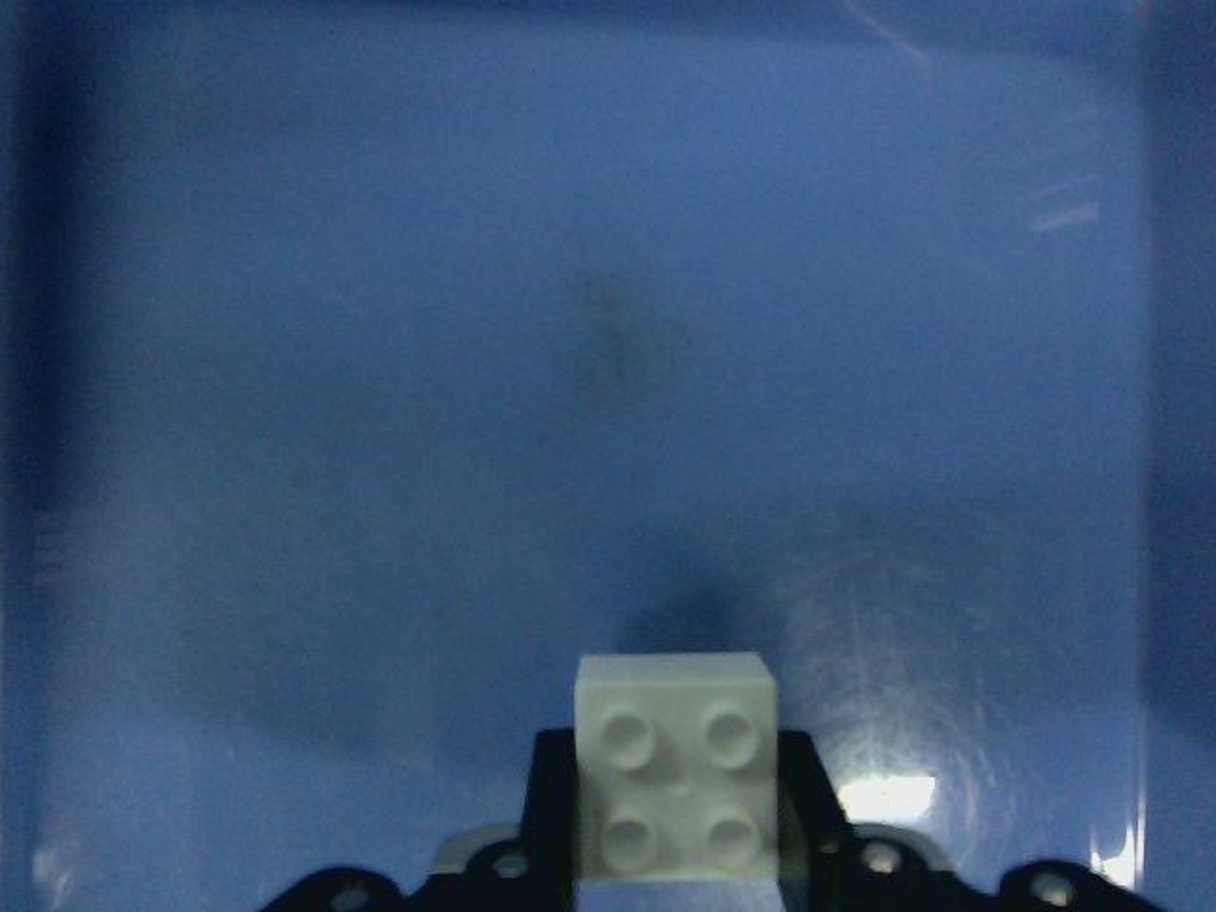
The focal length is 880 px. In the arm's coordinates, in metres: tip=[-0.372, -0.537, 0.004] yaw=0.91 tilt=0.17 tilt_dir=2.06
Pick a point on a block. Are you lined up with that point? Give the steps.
Block: pixel (673, 730)
Where the gripper would land: (681, 775)
Offset right in the image ≈ -0.004 m
Offset up in the image ≈ 0.013 m
Image right, in the arm's axes = (cos(yaw), sin(yaw)) = (cos(0.91), sin(0.91)) = (0.614, 0.790)
Image up, in the arm's axes = (-sin(yaw), cos(yaw)) = (-0.790, 0.614)
Move = offset right × image right + offset up × image up = -0.004 × (0.614, 0.790) + 0.013 × (-0.790, 0.614) = (-0.013, 0.005) m
New position = tip + move = (-0.372, -0.537) + (-0.013, 0.005) = (-0.385, -0.532) m
Length of the move = √((-0.013)² + 0.005²) = 0.014 m
Lined up (within 0.02 m)? 0.014 < 0.02, so yes
